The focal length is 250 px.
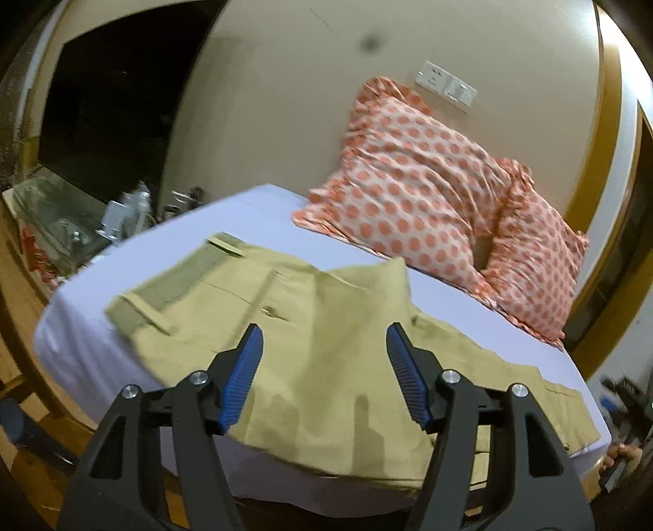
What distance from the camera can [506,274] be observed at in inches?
20.25

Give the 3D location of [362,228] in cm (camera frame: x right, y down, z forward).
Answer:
(6.9, -7.1, 45.9)

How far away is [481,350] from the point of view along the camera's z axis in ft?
1.008

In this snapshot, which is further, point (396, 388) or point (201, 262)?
point (201, 262)

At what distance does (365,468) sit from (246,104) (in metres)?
0.751

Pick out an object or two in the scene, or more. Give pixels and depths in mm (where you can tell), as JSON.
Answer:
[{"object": "pale lilac sheet", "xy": [82, 351]}, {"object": "wall socket plate", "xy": [444, 85], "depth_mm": 464}, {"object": "cluttered side table", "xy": [122, 212], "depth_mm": 444}]

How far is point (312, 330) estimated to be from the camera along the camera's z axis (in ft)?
0.670

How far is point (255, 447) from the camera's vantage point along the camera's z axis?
10.0cm

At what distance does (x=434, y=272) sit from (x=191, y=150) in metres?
0.743

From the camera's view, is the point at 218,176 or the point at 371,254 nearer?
the point at 371,254

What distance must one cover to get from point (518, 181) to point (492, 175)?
12.5 cm

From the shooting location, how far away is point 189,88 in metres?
0.522

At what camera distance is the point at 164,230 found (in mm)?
248

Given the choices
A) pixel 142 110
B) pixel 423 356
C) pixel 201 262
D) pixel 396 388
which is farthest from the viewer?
pixel 142 110

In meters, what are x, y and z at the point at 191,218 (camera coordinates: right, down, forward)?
(-0.182, -0.065, 0.298)

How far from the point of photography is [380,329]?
17.9cm

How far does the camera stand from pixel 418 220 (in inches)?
18.43

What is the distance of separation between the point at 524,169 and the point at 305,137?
2.053 ft
